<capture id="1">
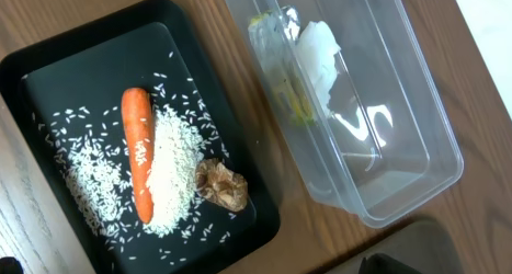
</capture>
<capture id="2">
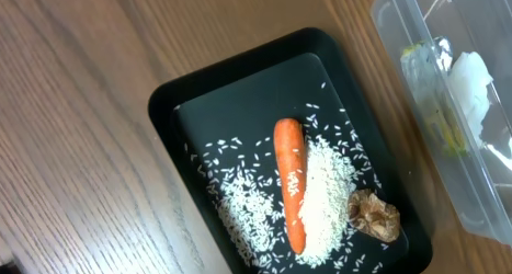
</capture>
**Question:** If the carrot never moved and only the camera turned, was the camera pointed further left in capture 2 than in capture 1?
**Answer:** yes

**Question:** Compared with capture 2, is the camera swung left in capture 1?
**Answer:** no

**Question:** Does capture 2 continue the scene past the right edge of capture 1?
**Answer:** no

